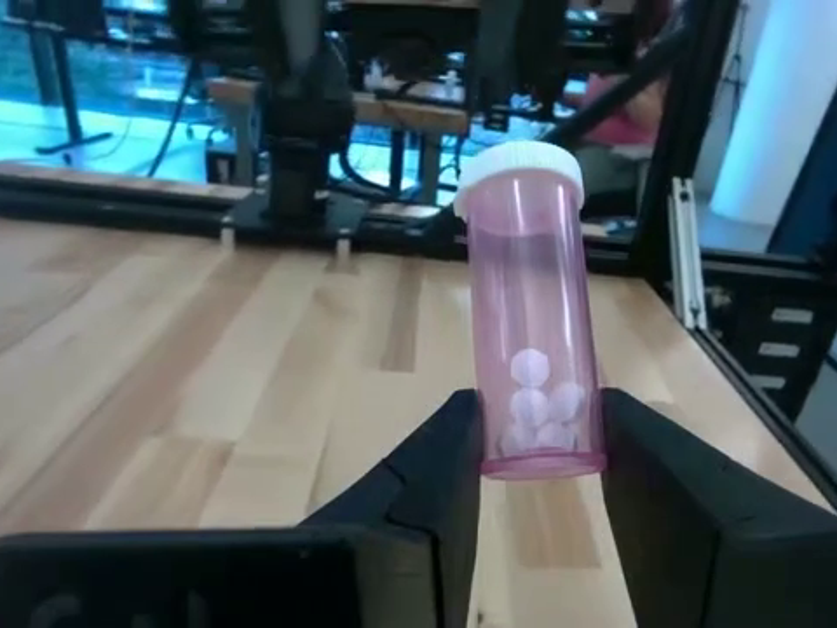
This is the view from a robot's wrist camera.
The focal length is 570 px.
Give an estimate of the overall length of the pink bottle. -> 6.2 centimetres
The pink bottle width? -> 2.1 centimetres
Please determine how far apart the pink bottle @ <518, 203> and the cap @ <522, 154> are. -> 1.0 centimetres
